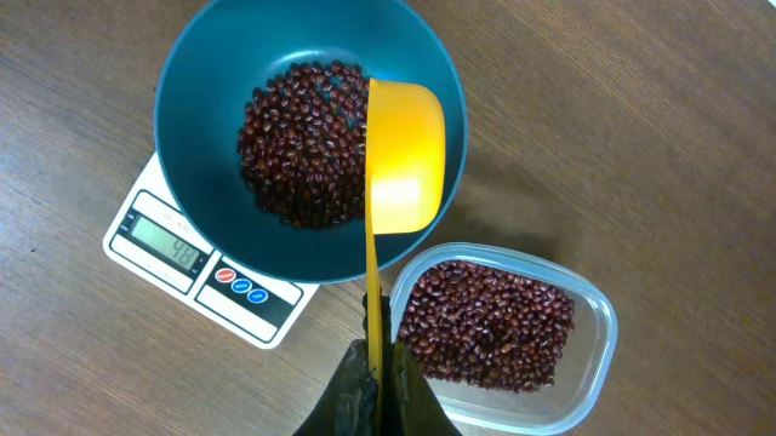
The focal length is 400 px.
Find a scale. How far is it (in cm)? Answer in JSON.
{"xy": [255, 303], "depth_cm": 30.2}
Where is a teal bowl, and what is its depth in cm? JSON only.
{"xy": [246, 36], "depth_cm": 23.3}
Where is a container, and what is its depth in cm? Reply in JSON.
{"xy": [542, 412], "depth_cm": 28.4}
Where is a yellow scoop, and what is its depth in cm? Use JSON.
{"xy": [405, 116], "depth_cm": 13.7}
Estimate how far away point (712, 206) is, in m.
0.349
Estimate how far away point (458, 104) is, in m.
0.220
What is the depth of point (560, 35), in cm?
32.2
